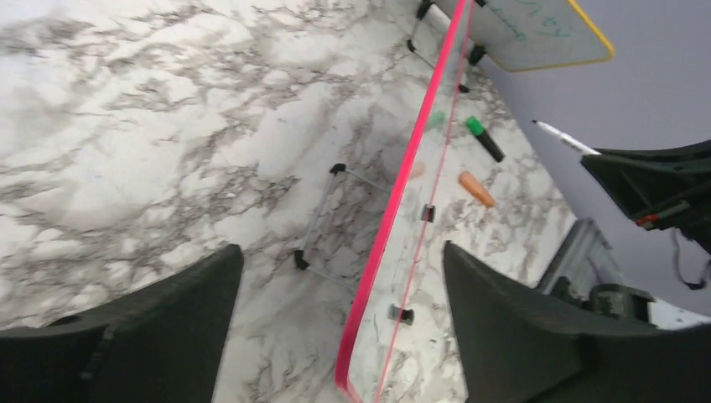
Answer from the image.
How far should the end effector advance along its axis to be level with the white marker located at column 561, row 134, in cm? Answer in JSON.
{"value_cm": 24}
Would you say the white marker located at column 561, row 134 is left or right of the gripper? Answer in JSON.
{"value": "right"}
